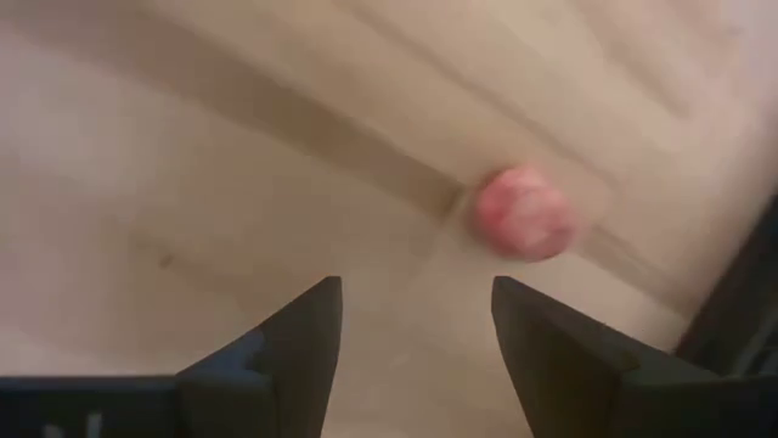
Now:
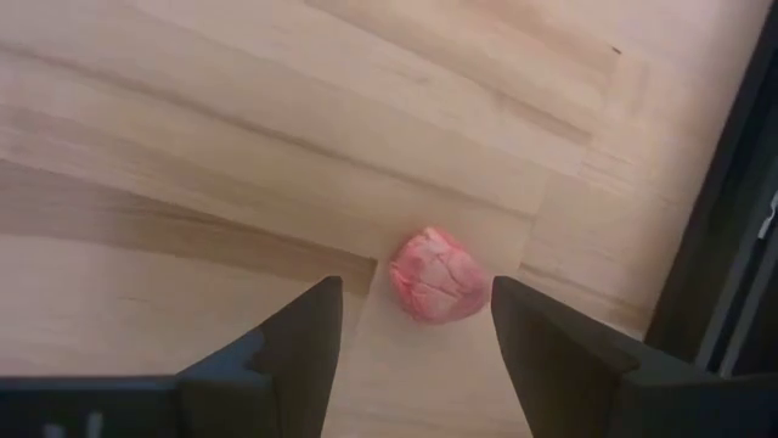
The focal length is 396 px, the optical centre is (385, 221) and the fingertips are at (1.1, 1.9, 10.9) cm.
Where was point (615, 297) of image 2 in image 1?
[674, 280]
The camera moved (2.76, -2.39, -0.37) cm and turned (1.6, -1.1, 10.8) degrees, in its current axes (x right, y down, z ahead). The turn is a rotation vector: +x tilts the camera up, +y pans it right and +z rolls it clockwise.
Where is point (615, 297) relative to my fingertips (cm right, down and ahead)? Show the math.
Same point in image 1: (674, 280)
Lens distortion: small
Corrected for the turn = (674, 280) rotated by (-1.6, 1.1, -10.8) degrees = (694, 235)
Disparity in x = 694 - 615 = 79 px
Pixels from centre = 694 - 385 = 309 px
Depth = (focal length * move right - pixels from centre * move ahead) / disparity = (396 * 2.76 - 309 * (-0.37)) / 79 = (1092.96 - (-114.33)) / 79 = 1207.29 / 79 = 15.3 cm
Right of the camera = (x - centre x) * depth / focal length = (615 - 385) * 15.3 / 396 = 8.9 cm
Down from the camera = (y - centre y) * depth / focal length = (297 - 221) * 15.3 / 396 = 2.9 cm
Offset = (right, down, depth) - fingertips = (8.9, 2.9, 15.3) - (1.1, 1.9, 10.9) = (7.8, 1.0, 4.4) cm
If I closed now, would that point be between the fingertips? no
